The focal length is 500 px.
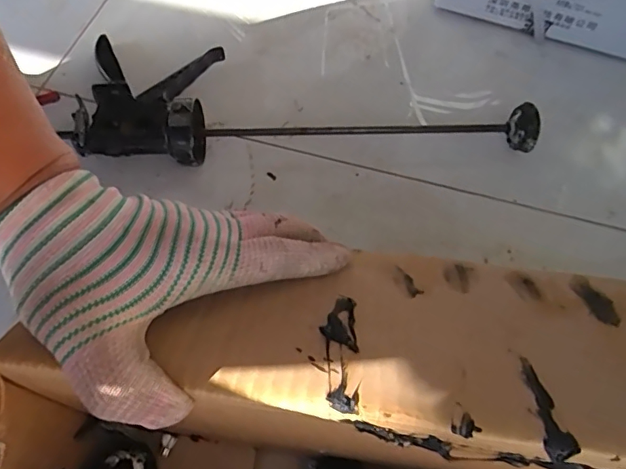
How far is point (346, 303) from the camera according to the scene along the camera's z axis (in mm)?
270

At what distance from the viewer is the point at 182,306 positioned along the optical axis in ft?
0.81

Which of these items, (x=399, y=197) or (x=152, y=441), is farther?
(x=399, y=197)

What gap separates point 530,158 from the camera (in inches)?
20.79

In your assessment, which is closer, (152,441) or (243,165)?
(152,441)

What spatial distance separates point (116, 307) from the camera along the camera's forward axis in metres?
0.22

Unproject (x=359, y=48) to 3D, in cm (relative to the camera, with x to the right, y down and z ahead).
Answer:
(5.4, -22.0, 59.6)

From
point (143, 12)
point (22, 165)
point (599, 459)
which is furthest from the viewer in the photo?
point (143, 12)

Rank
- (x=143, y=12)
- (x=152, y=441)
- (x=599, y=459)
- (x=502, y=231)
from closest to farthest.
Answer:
(x=599, y=459)
(x=152, y=441)
(x=502, y=231)
(x=143, y=12)

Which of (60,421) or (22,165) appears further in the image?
(60,421)

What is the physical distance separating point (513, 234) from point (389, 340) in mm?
289

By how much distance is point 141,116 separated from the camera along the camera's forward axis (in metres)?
0.49

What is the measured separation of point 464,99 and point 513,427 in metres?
0.59

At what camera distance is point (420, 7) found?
66.5 cm

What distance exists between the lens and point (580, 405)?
22.6 centimetres

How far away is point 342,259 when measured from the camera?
0.29m

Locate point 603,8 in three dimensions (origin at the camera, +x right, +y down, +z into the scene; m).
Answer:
(0.320, -0.249, 0.555)

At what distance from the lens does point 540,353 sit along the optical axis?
9.76 inches

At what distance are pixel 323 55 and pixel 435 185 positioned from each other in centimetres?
21.2

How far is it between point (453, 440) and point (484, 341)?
54 mm

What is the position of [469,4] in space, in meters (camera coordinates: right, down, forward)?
(0.188, -0.277, 0.606)

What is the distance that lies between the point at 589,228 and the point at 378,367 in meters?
0.36

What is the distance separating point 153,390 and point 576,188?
462 mm
